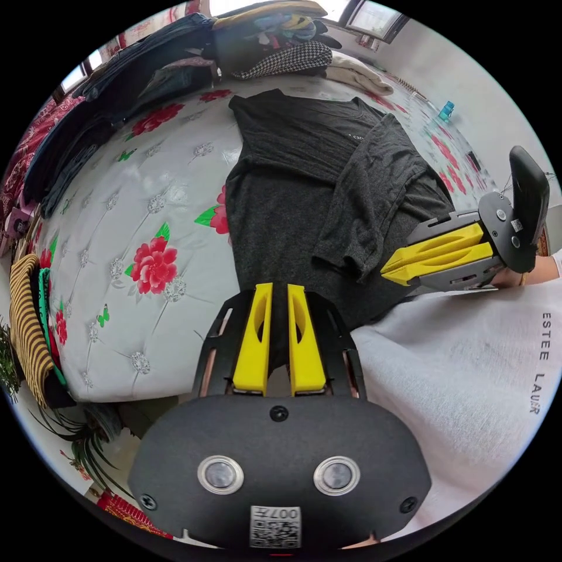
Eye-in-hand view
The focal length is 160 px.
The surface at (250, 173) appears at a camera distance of 20.9 cm.
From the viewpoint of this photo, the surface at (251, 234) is 20.2 cm away.
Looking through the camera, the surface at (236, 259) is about 19.5 cm away.
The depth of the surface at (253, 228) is 20.3 cm.
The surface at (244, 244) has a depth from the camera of 19.8 cm.
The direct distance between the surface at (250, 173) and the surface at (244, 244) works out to 11.5 cm.
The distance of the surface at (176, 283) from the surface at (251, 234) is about 11.9 cm.
